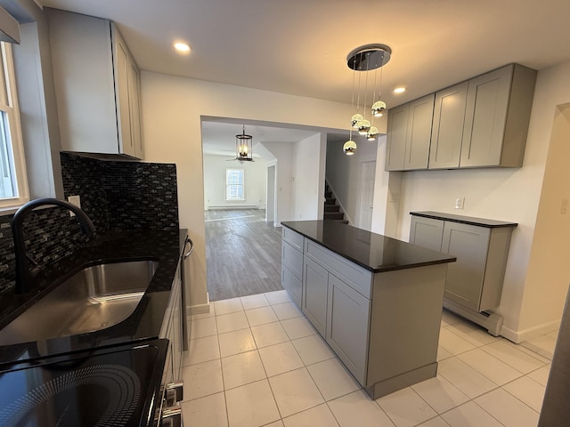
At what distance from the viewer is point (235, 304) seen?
9.28ft

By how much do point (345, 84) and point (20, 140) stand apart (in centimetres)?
258

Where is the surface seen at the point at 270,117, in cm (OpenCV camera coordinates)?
(-17, -109, 269)

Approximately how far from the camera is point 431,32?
1.61 metres

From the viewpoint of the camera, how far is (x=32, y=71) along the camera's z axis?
54.4 inches

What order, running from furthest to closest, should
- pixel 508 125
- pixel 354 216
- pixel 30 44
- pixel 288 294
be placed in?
pixel 354 216 > pixel 288 294 > pixel 508 125 > pixel 30 44

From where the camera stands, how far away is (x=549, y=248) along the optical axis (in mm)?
2225

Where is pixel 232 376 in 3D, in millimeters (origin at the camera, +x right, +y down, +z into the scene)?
(-397, 1244, 1802)

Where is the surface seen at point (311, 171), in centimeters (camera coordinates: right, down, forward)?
(63, -101, 566)

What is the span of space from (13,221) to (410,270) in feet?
6.99

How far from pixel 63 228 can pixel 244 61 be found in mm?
1872

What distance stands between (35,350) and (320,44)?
2.25 meters

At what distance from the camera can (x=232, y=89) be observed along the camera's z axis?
2525 mm

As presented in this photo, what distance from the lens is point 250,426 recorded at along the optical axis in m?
1.44

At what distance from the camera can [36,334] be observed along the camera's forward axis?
3.26 ft

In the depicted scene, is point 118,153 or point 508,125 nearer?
point 118,153

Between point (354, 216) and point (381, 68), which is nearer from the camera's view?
point (381, 68)

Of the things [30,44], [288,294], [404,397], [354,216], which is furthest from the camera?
[354,216]

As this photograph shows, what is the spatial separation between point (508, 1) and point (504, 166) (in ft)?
4.69

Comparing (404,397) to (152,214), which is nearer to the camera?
(404,397)

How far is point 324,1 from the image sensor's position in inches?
53.9

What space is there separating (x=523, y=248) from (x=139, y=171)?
3.70 m

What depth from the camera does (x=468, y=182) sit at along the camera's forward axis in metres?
2.67
